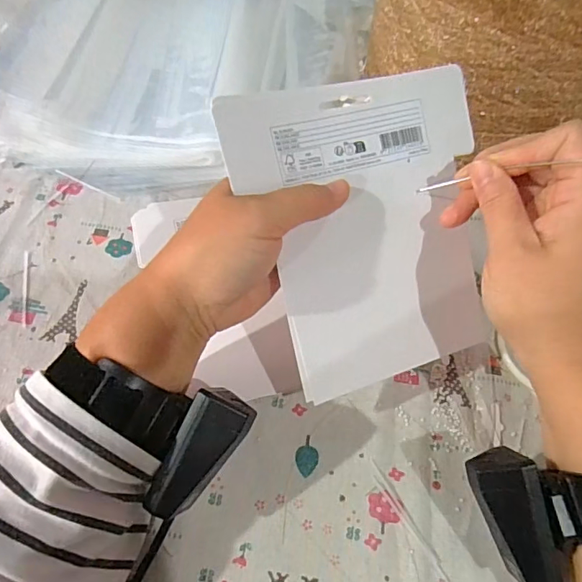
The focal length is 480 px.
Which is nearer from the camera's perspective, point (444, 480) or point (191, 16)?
point (444, 480)

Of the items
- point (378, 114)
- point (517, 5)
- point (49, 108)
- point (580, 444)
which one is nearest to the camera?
point (580, 444)

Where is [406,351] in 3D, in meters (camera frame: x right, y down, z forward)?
(0.074, 0.039, 0.304)

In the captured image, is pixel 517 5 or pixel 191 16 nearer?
pixel 517 5

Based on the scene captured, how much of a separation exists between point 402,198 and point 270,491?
19.9 centimetres

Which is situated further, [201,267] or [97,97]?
[97,97]

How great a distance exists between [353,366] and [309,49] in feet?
1.116

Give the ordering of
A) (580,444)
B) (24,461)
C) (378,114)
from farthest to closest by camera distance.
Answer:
1. (378,114)
2. (580,444)
3. (24,461)

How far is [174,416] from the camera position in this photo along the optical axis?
0.255 metres

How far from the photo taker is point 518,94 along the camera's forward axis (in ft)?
1.177

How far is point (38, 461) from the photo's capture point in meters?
0.217

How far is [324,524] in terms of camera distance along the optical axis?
28.5 centimetres

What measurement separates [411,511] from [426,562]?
2.7cm

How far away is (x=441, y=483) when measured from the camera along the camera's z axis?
0.987 ft

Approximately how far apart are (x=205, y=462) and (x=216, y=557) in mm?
69

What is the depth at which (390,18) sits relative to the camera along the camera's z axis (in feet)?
1.324

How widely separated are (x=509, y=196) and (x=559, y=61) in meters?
0.144

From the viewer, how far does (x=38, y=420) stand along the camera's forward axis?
0.739ft

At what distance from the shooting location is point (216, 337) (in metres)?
0.335

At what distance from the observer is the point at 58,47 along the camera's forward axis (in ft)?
1.434

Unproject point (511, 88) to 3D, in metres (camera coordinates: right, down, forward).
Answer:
(0.163, -0.150, 0.356)

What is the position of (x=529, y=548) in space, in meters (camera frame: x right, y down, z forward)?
(0.124, 0.134, 0.247)

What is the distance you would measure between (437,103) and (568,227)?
11.7cm
